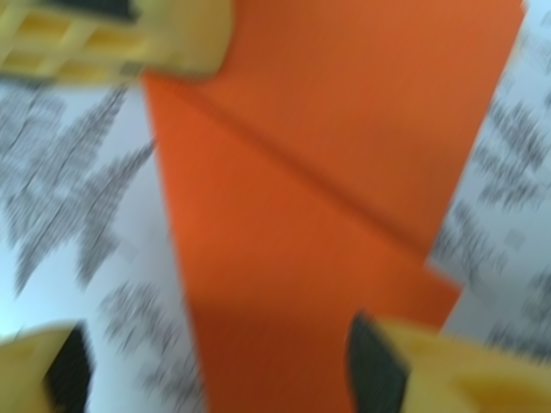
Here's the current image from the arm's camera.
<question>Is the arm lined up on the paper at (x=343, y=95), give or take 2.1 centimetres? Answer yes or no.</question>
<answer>no</answer>
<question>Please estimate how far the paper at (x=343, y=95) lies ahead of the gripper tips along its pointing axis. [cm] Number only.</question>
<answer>6.6</answer>
